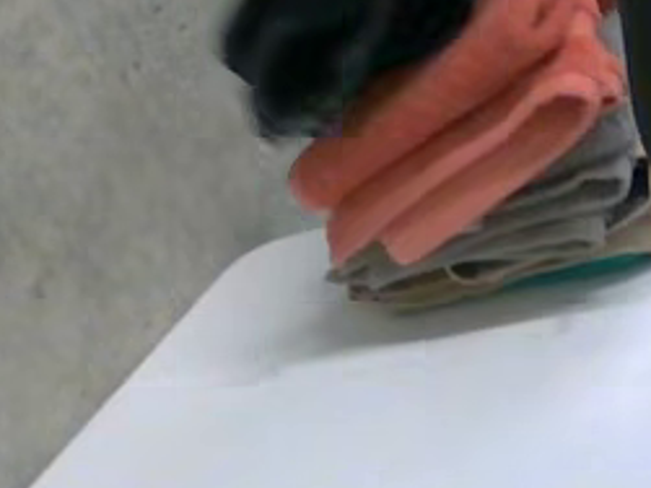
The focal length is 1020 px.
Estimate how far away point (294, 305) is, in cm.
79.5
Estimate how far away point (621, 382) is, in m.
0.49
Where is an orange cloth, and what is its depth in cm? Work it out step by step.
Location: (444, 141)
Opposite edges: (434, 60), (544, 171)
Apparent span = √((544 - 434)² + (171 - 60)²) = 156 px
Physical span ≈ 8.0 cm
Depth = focal length × physical span / apparent span = 1020 × 8.0 / 156 = 52.3 cm
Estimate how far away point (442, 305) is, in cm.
65.6
